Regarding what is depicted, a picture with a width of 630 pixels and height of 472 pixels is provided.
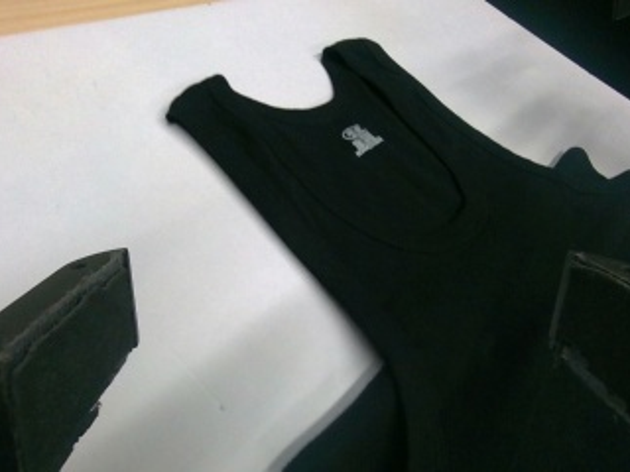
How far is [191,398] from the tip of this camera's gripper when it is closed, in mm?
99

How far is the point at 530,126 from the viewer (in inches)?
15.92

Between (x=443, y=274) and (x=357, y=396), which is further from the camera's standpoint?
(x=443, y=274)

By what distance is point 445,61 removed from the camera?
0.427 meters

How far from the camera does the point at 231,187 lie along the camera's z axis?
24.1cm

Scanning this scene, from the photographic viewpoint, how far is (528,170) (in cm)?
34.5

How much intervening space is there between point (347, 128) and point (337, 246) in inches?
4.21

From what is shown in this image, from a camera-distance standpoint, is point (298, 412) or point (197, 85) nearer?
point (298, 412)

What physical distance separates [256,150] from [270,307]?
102 mm

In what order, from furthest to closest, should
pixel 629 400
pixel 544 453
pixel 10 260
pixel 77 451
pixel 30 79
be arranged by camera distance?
pixel 30 79 → pixel 544 453 → pixel 10 260 → pixel 77 451 → pixel 629 400

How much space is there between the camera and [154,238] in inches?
8.14

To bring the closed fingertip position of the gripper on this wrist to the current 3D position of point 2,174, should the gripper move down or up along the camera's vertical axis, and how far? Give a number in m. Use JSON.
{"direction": "up", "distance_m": 0.037}

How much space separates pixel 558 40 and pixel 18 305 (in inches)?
27.23

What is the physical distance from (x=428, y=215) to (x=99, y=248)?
192mm

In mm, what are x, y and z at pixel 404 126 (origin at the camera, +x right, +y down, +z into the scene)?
(69, -84, 329)

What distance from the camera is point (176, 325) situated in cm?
18.6

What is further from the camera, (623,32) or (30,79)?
(623,32)

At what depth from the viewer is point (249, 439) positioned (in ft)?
0.554

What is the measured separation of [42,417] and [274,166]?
0.681ft

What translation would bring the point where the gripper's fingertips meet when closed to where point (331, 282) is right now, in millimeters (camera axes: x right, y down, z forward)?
(2, 16, 108)

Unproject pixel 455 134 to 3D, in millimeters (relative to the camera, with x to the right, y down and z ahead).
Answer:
(113, -82, 346)

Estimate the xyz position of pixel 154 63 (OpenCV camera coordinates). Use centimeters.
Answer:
(-10.7, -11.5, 28.2)

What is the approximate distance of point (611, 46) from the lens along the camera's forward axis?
21.94 inches

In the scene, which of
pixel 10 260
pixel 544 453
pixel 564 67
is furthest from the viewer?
pixel 564 67

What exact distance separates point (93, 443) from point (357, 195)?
0.611ft

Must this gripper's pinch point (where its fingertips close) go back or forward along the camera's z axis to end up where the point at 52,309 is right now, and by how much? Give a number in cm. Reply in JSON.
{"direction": "back", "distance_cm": 5.1}

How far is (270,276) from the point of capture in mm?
216
